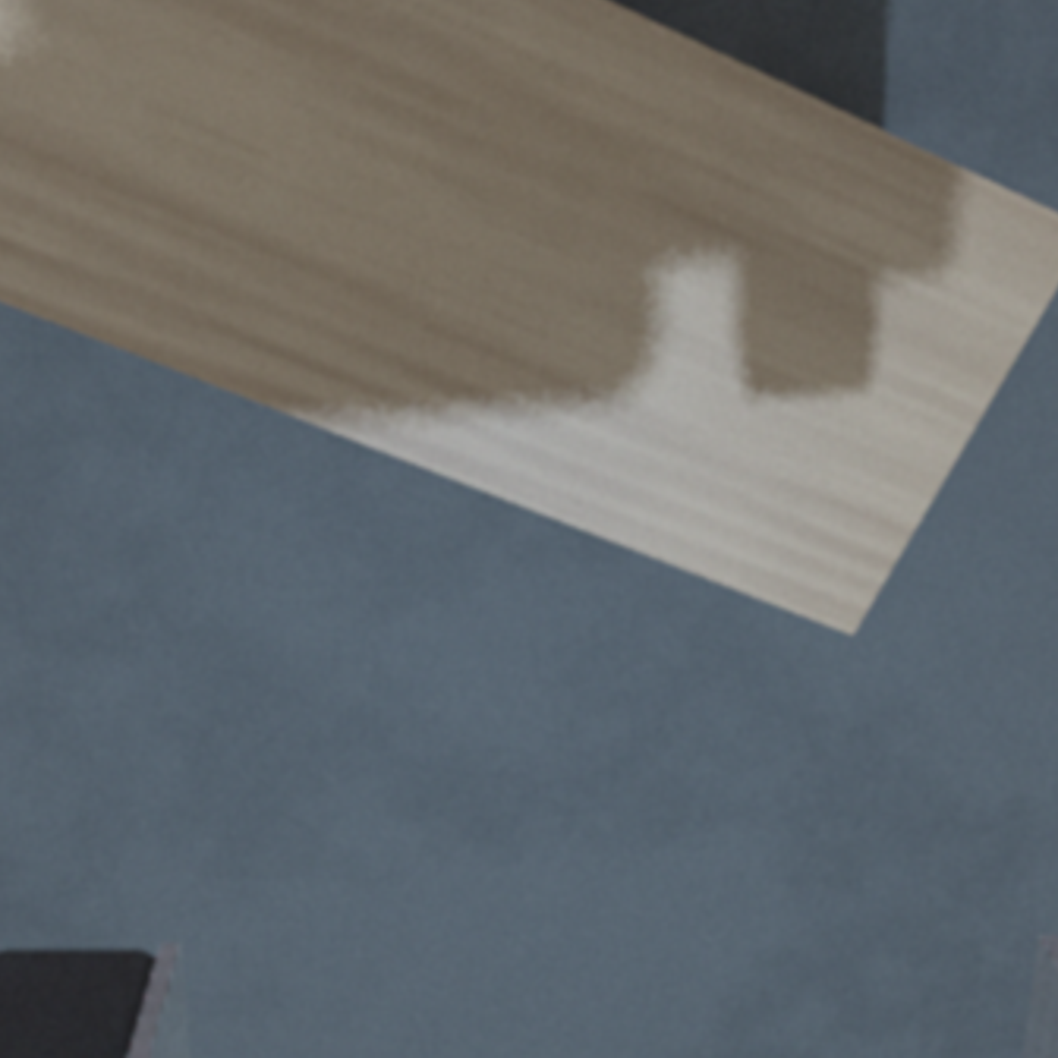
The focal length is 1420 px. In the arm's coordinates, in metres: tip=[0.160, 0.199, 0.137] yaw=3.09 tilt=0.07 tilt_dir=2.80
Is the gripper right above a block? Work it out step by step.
Block: pixel (392, 177)
Spot straight below the gripper: (468, 384)
Gap right in the image ≈ -0.012 m
Gap up in the image ≈ 0.046 m
Image right, in the arm's axes = (cos(yaw), sin(yaw)) = (cos(3.09), sin(3.09)) = (-0.999, 0.052)
Image up, in the arm's axes = (-sin(yaw), cos(yaw)) = (-0.052, -0.999)
Move = gap right × image right + gap up × image up = -0.012 × (-0.999, 0.052) + 0.046 × (-0.052, -0.999) = (0.010, -0.047) m
Target = tip + move = (0.160, 0.199) + (0.010, -0.047) = (0.170, 0.152) m
Length of the move = √(0.010² + (-0.047)²) = 0.048 m
Lined up (within 0.02 m)? 0.048 ≥ 0.02, so no
